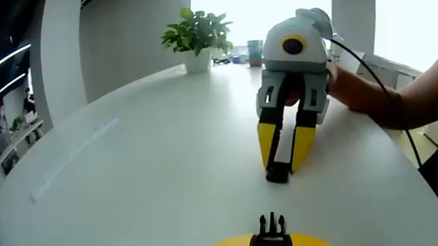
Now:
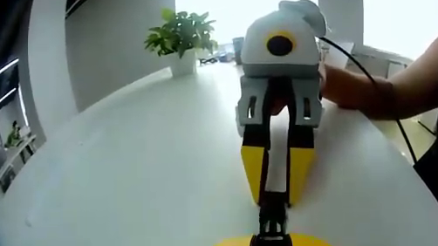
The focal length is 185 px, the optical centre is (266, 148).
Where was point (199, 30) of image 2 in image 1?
[216, 30]
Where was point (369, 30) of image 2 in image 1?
[380, 41]
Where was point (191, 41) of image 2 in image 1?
[207, 40]
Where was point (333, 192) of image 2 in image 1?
[342, 182]
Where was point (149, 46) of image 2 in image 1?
[166, 42]
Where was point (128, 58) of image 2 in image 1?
[141, 53]
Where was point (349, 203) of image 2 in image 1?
[356, 192]
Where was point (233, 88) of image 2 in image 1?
[245, 88]
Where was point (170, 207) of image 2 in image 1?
[187, 186]
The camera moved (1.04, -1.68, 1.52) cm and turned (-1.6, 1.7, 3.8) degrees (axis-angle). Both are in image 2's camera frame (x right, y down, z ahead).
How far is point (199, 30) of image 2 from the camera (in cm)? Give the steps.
Match in image 1: (216, 30)
Lens distortion: too large to triangulate
Depth ~ 70.9 cm
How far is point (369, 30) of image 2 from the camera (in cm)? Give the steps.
Match in image 1: (380, 41)
Lens distortion: too large to triangulate
Depth ~ 181.8 cm
